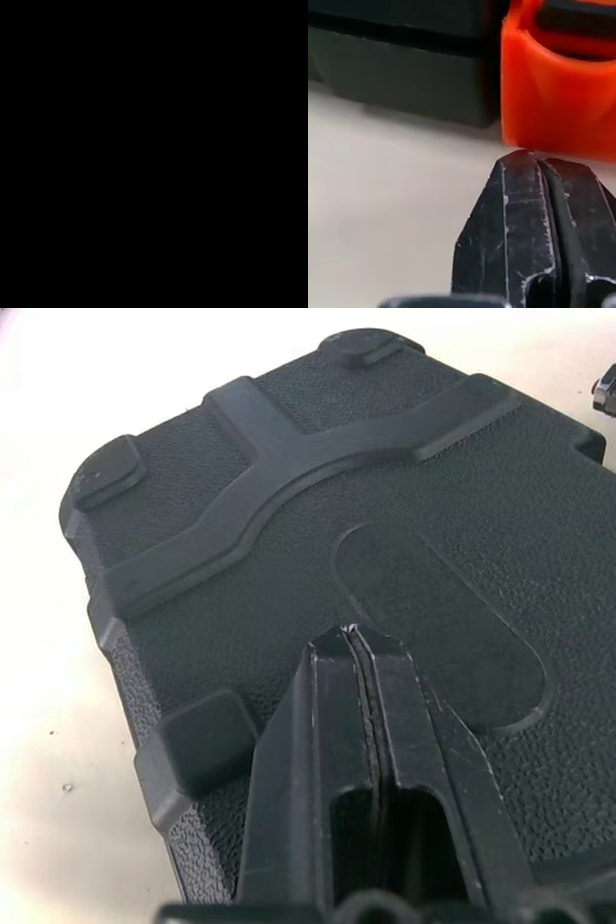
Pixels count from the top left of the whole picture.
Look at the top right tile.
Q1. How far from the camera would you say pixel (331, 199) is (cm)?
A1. Approximately 10.1 centimeters.

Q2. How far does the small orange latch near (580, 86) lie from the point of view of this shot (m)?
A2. Roughly 0.075 meters.

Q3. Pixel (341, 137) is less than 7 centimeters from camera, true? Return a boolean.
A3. false

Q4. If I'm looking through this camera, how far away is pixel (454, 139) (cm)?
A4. Depth: 10.7 centimeters.

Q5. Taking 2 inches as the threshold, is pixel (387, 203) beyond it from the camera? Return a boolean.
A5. true

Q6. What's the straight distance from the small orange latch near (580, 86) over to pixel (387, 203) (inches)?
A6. Around 1.8 inches.

